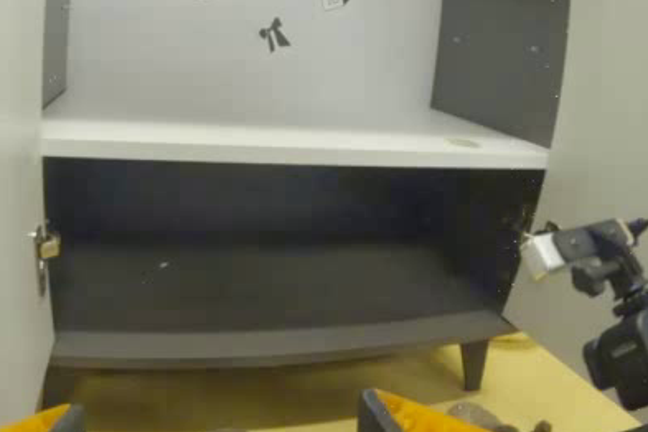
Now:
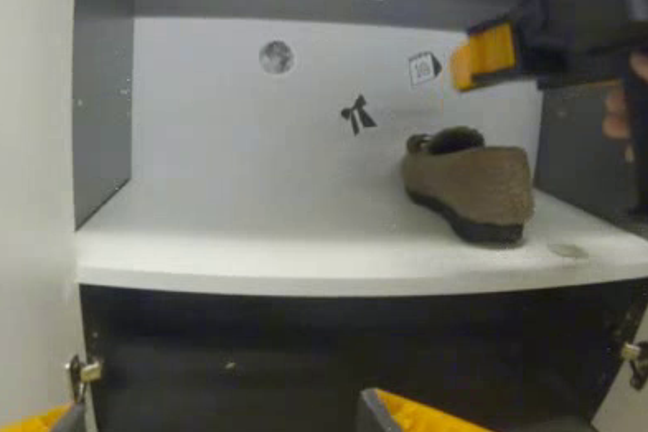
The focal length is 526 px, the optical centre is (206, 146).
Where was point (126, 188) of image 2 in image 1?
[67, 95]
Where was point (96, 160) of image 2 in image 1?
[48, 61]
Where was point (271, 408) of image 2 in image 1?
[204, 297]
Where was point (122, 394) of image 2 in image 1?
[66, 291]
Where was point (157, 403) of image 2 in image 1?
[99, 296]
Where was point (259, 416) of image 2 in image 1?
[194, 304]
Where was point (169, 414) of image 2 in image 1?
[111, 306]
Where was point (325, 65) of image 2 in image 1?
out of view
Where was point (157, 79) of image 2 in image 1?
out of view
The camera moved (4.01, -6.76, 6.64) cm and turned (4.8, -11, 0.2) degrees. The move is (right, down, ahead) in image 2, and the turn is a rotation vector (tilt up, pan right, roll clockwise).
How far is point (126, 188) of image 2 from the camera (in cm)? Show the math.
Same point in image 1: (67, 95)
Lens distortion: too large to triangulate
Estimated depth ≈ 55.3 cm
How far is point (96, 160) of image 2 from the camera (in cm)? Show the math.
Same point in image 1: (48, 61)
Lens distortion: too large to triangulate
Estimated depth ≈ 46.0 cm
